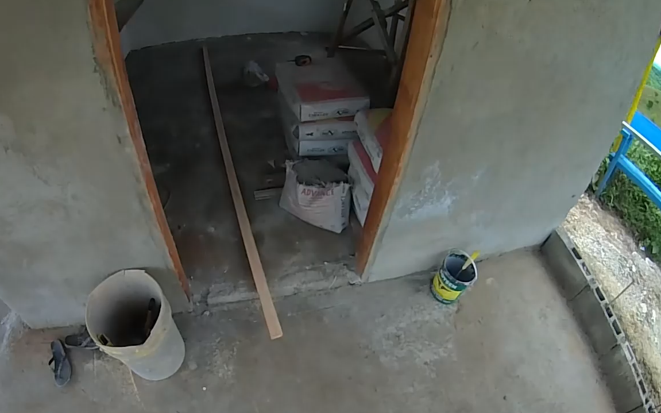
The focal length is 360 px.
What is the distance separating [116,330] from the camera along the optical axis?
1.036 meters

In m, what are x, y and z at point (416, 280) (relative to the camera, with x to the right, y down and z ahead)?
(0.438, 0.361, 1.725)

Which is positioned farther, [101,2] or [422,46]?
[422,46]

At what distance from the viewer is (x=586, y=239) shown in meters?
2.283

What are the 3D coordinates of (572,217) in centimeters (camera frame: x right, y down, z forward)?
(207.1, 2.9, 249.5)

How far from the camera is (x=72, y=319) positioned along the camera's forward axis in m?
1.233

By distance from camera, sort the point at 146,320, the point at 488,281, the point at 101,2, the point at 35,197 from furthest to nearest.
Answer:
1. the point at 488,281
2. the point at 146,320
3. the point at 35,197
4. the point at 101,2

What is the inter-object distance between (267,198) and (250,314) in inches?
26.87

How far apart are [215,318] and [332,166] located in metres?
0.912

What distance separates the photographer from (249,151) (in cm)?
220.5

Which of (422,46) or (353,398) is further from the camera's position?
(353,398)

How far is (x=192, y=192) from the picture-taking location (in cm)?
187.7

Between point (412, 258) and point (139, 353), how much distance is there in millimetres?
1223

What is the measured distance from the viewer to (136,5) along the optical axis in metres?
3.138

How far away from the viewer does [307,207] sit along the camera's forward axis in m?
1.713

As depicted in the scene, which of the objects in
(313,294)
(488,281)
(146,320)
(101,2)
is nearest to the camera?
(101,2)

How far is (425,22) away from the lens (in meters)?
0.838

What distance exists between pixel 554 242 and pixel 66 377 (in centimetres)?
270.9

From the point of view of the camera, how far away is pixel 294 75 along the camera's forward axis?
1825 mm

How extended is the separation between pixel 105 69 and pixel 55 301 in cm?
107.1

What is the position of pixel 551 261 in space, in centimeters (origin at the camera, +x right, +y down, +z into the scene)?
(140.1, 30.2, 189.0)

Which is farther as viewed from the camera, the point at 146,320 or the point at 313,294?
the point at 313,294

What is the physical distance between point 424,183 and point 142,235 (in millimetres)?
998
